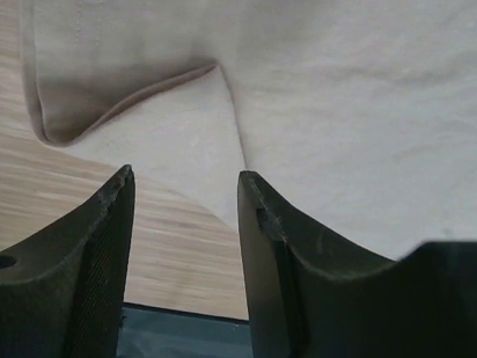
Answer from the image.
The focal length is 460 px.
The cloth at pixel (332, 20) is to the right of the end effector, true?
yes
